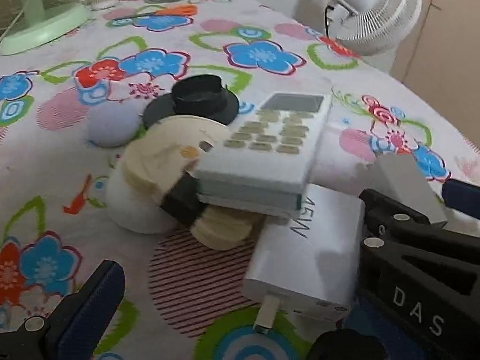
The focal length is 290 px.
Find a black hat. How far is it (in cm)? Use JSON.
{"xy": [200, 98], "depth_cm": 20.0}
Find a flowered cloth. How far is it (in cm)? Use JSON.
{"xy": [189, 40], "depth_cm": 29.6}
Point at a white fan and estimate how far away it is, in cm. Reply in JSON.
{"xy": [372, 3], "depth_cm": 55.4}
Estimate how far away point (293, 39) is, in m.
0.313
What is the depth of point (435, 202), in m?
0.114
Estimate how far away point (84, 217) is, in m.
0.145
